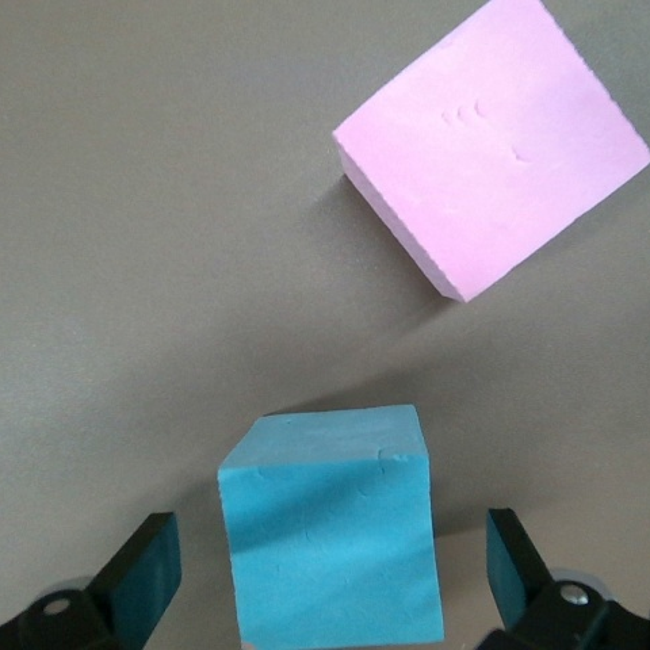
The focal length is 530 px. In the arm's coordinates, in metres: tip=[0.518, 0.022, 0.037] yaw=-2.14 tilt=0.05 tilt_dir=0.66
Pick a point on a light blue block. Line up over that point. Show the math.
Light blue block: at (332, 542)
Going straight down, the gripper lands at: (334, 517)
Error right in the picture ≈ 0.001 m
Error up in the picture ≈ 0.000 m
Picture right, in the arm's axes = (cos(yaw), sin(yaw)) = (cos(-2.14), sin(-2.14)) = (-0.539, -0.842)
Picture up, in the arm's axes = (-sin(yaw), cos(yaw)) = (0.842, -0.539)
Move = error right × picture right + error up × picture up = 0.001 × (-0.539, -0.842) + 0.000 × (0.842, -0.539) = (-0.001, -0.001) m
Target = tip + move = (0.518, 0.022) + (-0.001, -0.001) = (0.517, 0.021) m
Distance to move = √((-0.001)² + (-0.001)²) = 0.001 m
Lined up already (within 0.02 m)? 0.001 < 0.02, so yes
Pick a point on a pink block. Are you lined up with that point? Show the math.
Pink block: at (492, 160)
Going straight down, the gripper lands at: (334, 517)
Error right in the picture ≈ 0.046 m
Error up in the picture ≈ 0.105 m
Picture right, in the arm's axes = (cos(yaw), sin(yaw)) = (cos(-2.14), sin(-2.14)) = (-0.539, -0.842)
Picture up, in the arm's axes = (-sin(yaw), cos(yaw)) = (0.842, -0.539)
Move = error right × picture right + error up × picture up = 0.046 × (-0.539, -0.842) + 0.105 × (0.842, -0.539) = (0.064, -0.095) m
Target = tip + move = (0.518, 0.022) + (0.064, -0.095) = (0.582, -0.073) m
Distance to move = √(0.064² + (-0.095)²) = 0.115 m
Lined up (within 0.02 m)? 0.115 ≥ 0.02, so no
